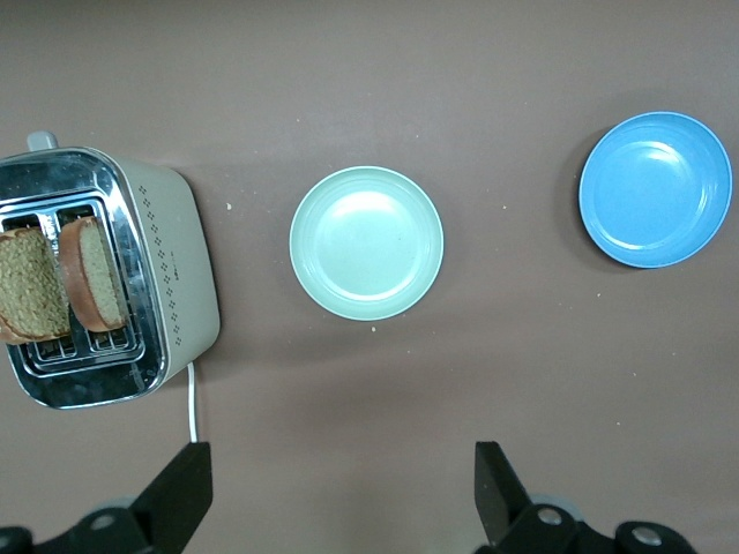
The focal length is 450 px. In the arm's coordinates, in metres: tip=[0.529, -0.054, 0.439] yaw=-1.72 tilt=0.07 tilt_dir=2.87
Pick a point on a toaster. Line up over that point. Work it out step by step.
Toaster: at (52, 185)
Where the gripper would land: (368, 274)
Offset right in the image ≈ -0.287 m
Offset up in the image ≈ 0.116 m
Image right, in the arm's axes = (cos(yaw), sin(yaw)) = (cos(-1.72), sin(-1.72)) = (-0.149, -0.989)
Image up, in the arm's axes = (-sin(yaw), cos(yaw)) = (0.989, -0.149)
Move = offset right · image right + offset up · image up = -0.287 · (-0.149, -0.989) + 0.116 · (0.989, -0.149) = (0.157, 0.267) m
Target = tip + move = (0.529, -0.054) + (0.157, 0.267) = (0.686, 0.213) m
Distance to move = √(0.157² + 0.267²) = 0.310 m
Lined up before moving (within 0.02 m)? 0.310 ≥ 0.02, so no
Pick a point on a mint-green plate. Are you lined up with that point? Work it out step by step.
Mint-green plate: at (365, 231)
Where the gripper would land: (368, 274)
Offset right in the image ≈ -0.004 m
Offset up in the image ≈ 0.058 m
Image right, in the arm's axes = (cos(yaw), sin(yaw)) = (cos(-1.72), sin(-1.72)) = (-0.149, -0.989)
Image up, in the arm's axes = (-sin(yaw), cos(yaw)) = (0.989, -0.149)
Move = offset right · image right + offset up · image up = -0.004 · (-0.149, -0.989) + 0.058 · (0.989, -0.149) = (0.058, -0.005) m
Target = tip + move = (0.529, -0.054) + (0.058, -0.005) = (0.587, -0.059) m
Distance to move = √(0.058² + (-0.005)²) = 0.058 m
Lined up (within 0.02 m)? 0.058 ≥ 0.02, so no
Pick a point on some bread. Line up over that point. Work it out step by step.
Bread: at (94, 293)
Where the gripper would land: (368, 274)
Offset right in the image ≈ -0.238 m
Offset up in the image ≈ 0.019 m, ignoring height (the point only appears below the landing spot because of the viewpoint)
Image right, in the arm's axes = (cos(yaw), sin(yaw)) = (cos(-1.72), sin(-1.72)) = (-0.149, -0.989)
Image up, in the arm's axes = (-sin(yaw), cos(yaw)) = (0.989, -0.149)
Move = offset right · image right + offset up · image up = -0.238 · (-0.149, -0.989) + 0.019 · (0.989, -0.149) = (0.054, 0.233) m
Target = tip + move = (0.529, -0.054) + (0.054, 0.233) = (0.583, 0.179) m
Distance to move = √(0.054² + 0.233²) = 0.239 m
Lined up before moving (within 0.02 m)? 0.239 ≥ 0.02, so no
